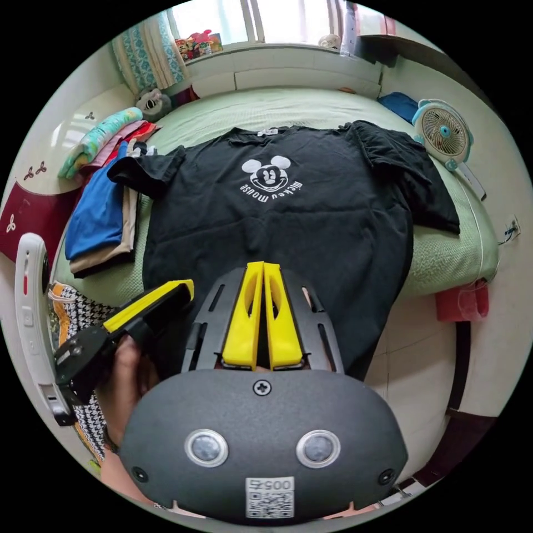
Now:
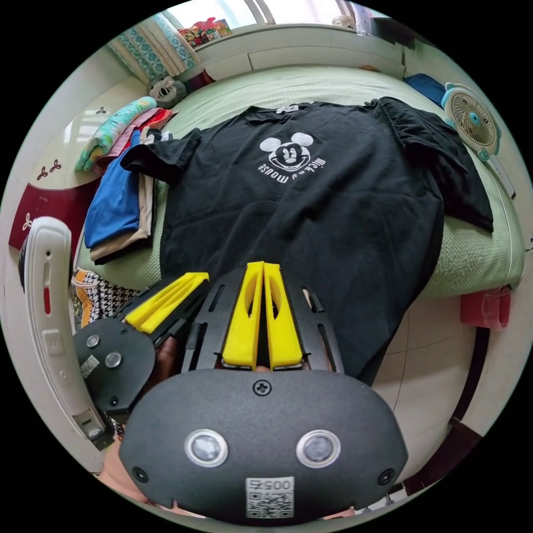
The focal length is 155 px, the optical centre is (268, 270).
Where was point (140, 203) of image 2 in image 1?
[123, 216]
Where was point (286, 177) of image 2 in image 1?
[266, 197]
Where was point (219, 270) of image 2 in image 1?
[204, 283]
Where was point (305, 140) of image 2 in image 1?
[283, 163]
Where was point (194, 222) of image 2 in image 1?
[179, 237]
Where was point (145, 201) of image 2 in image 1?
[128, 214]
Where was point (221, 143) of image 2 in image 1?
[205, 162]
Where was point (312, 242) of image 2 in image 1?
[291, 255]
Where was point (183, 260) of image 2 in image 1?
[167, 274]
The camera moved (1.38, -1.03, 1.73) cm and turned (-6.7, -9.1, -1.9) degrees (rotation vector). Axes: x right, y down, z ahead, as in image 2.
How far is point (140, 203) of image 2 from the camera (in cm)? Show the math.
Match in image 1: (123, 216)
Lens distortion: too large to triangulate
Depth ~ 28.7 cm
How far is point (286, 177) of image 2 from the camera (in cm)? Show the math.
Match in image 1: (266, 197)
Lens distortion: too large to triangulate
Depth ~ 24.7 cm
